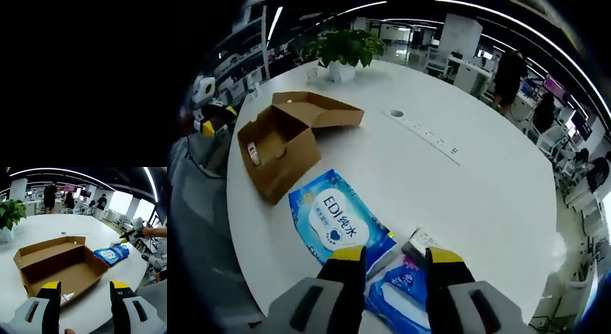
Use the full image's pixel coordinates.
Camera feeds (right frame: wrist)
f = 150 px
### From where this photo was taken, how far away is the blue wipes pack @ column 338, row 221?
20.1 centimeters

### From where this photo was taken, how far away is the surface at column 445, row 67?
224.4 centimeters

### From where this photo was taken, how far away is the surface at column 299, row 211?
20.1 centimeters

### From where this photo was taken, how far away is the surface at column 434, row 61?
228.0 centimeters

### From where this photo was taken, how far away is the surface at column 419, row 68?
309.9 centimeters

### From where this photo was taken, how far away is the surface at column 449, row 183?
30.8 centimeters

